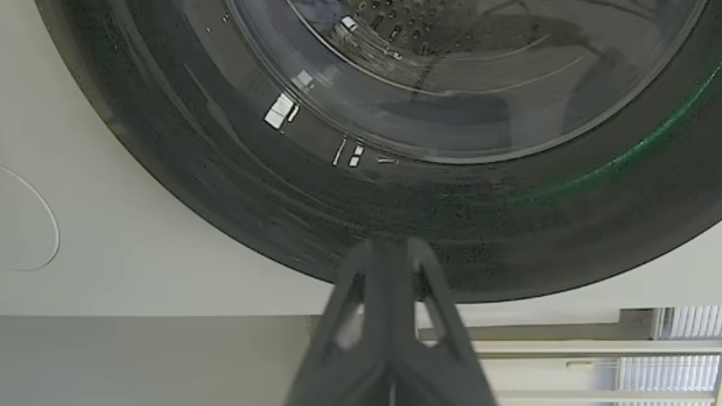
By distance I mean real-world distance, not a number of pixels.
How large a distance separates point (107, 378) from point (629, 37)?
712 mm

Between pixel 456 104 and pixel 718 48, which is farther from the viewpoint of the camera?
pixel 456 104

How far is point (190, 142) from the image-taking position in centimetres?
40.7

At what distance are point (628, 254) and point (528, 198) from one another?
2.70 inches

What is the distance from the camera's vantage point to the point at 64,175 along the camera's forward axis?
0.492m

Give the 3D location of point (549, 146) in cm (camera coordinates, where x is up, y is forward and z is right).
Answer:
(3.4, 39.8, 11.5)

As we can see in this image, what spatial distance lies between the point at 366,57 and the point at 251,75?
75mm

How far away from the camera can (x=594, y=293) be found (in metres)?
0.475

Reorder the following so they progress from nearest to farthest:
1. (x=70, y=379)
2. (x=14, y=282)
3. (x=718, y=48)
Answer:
(x=718, y=48), (x=14, y=282), (x=70, y=379)

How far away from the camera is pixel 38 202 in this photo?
51.2cm

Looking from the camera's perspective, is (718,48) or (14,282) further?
(14,282)

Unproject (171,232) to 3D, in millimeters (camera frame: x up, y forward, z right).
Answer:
(-21, 505, -139)

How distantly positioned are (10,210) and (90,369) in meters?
0.332

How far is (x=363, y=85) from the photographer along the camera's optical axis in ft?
1.428

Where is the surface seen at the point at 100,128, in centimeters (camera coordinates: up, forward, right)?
(5.1, 46.3, -17.7)

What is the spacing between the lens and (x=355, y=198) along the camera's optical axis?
0.426 metres

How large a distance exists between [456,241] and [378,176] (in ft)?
0.212

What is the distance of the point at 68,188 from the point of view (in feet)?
1.636

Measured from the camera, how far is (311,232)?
1.419 feet

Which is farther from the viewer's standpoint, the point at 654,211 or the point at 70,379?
the point at 70,379

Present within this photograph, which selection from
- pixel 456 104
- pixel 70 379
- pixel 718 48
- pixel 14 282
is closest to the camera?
pixel 718 48

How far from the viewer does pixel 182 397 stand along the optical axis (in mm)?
1013

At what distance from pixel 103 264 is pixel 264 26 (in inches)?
9.51
